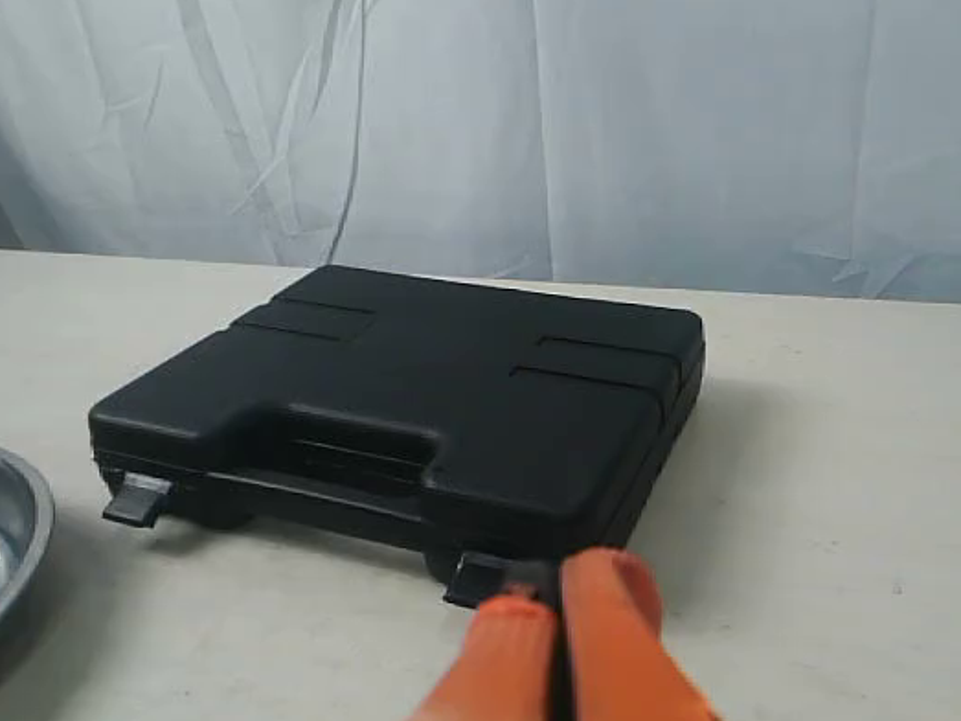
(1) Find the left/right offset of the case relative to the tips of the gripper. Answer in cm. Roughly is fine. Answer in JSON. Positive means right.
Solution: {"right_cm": -7}
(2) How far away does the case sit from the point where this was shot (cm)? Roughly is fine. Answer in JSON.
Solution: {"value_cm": 45}
